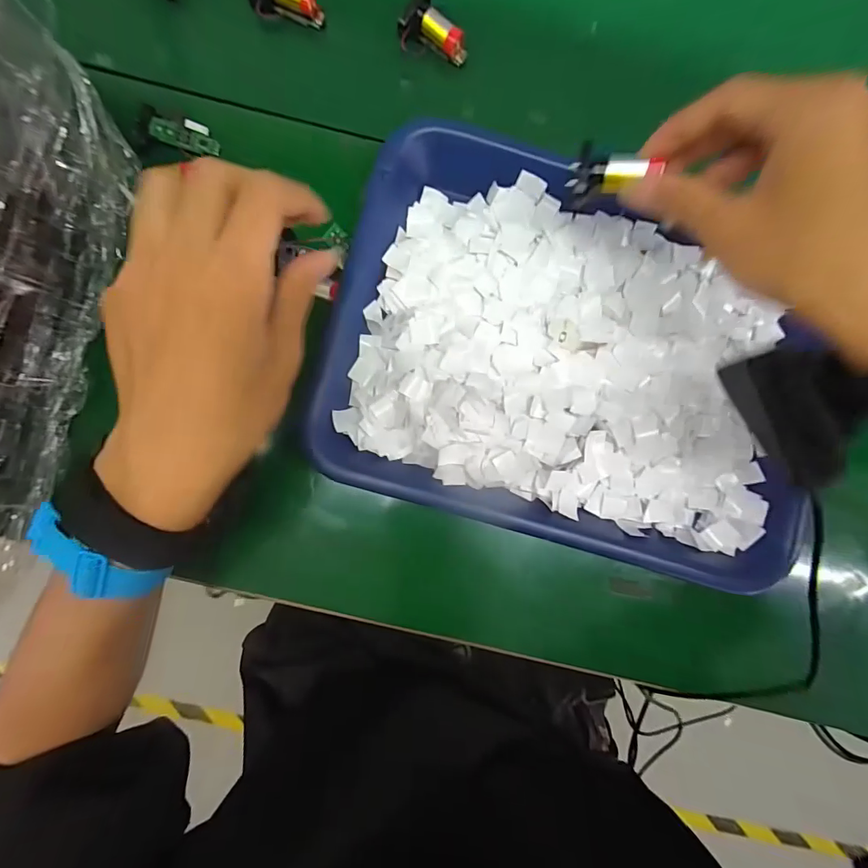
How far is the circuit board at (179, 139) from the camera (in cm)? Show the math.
Opposite edges: (148, 121), (220, 150)
Actual size ≈ 5.5 cm
Size in the image = sqrt((220 - 148)^2 + (150 - 121)^2) = 78 px
Focal length ≈ 440 px
Distance from the camera = focal length * actual size / size in the image = 440 * 5.5 / 78 = 31.0 cm
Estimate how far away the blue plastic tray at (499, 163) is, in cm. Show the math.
Opposite edges: (322, 363), (807, 501)
Actual size ≈ 34.6 cm
Size in the image = sqrt((807 - 322)^2 + (501 - 363)^2) = 504 px
Distance from the camera = focal length * actual size / size in the image = 440 * 34.6 / 504 = 30.2 cm
